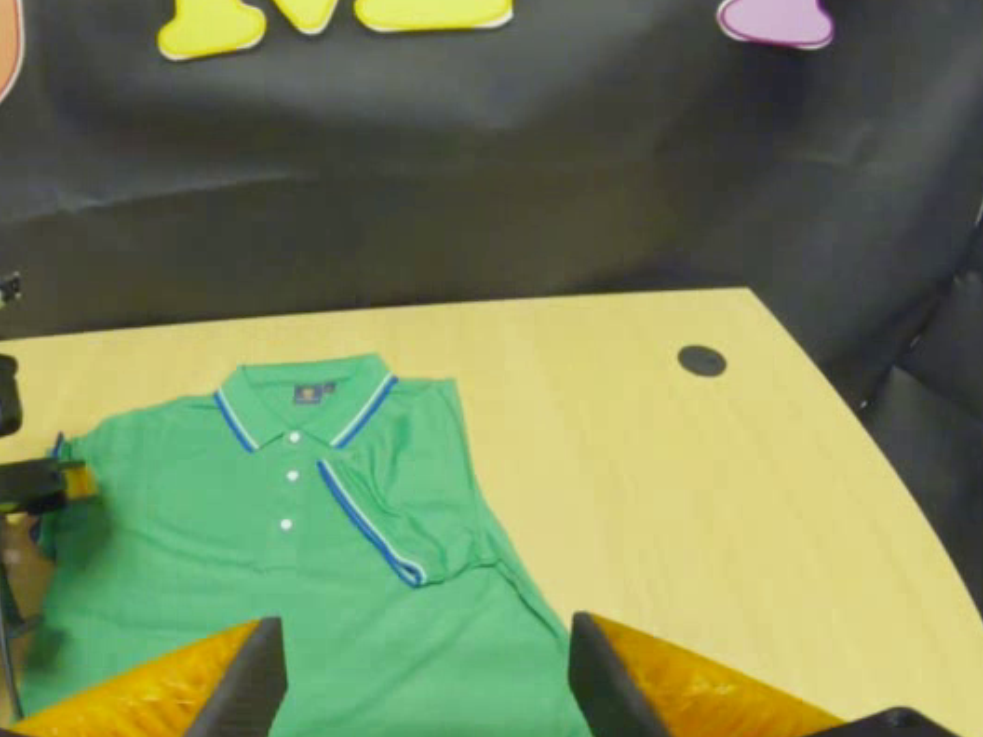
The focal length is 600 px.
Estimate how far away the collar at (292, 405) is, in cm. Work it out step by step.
Physical size ≈ 16.5 cm
Opposite edges: (219, 413), (386, 397)
Apparent size = √((386 − 219)² + (413 − 397)²) = 168 px
Depth = focal length × physical size ÷ apparent size = 600 × 16.5 ÷ 168 = 58.9 cm
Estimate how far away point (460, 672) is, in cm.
33.6
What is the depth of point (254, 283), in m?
0.68
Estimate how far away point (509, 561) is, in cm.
40.2
